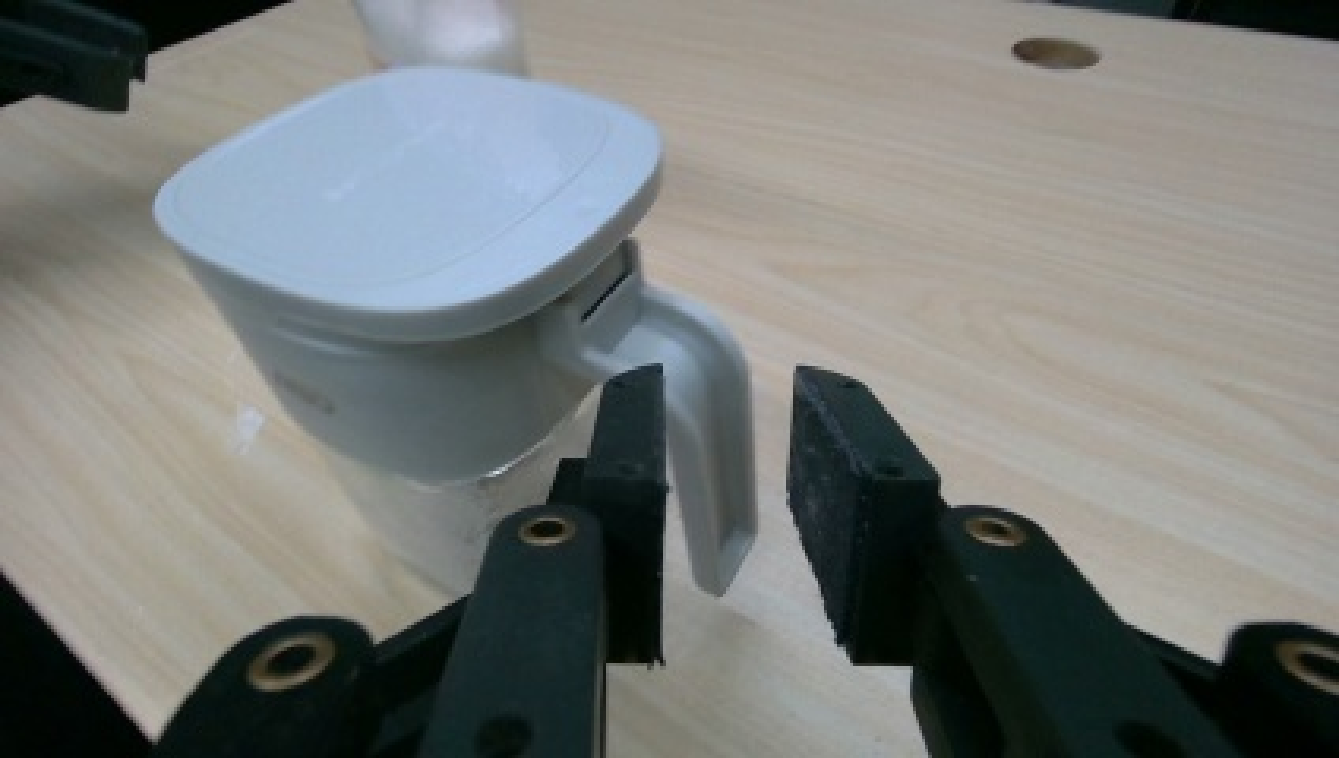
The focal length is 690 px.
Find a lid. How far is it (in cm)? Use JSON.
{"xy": [415, 203], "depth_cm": 12.7}
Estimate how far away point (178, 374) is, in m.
0.258
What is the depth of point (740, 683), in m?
0.170
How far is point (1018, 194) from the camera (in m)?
0.312
